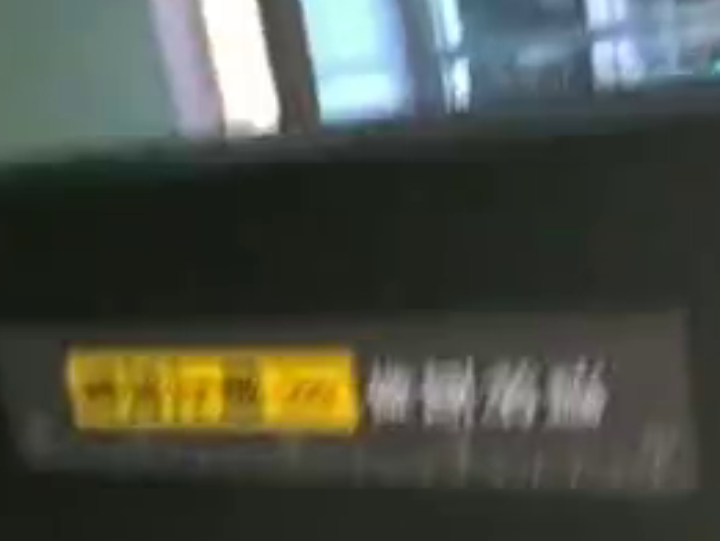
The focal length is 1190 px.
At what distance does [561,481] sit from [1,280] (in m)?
0.179

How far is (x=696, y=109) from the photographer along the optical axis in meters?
0.293

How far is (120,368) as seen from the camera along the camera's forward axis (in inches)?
14.48

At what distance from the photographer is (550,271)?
1.036ft

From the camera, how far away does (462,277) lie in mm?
323

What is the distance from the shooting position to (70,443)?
385 millimetres

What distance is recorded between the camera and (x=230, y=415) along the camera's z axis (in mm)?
362

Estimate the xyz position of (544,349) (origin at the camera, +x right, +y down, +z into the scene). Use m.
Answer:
(0.045, 0.020, 0.323)

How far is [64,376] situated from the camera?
376 millimetres

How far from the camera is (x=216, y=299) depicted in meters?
0.349

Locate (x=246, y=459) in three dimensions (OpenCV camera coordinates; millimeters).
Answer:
(-36, 58, 366)

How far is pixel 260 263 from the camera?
340 mm

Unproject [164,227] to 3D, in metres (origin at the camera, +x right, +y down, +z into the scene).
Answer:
(-0.058, -0.013, 0.345)
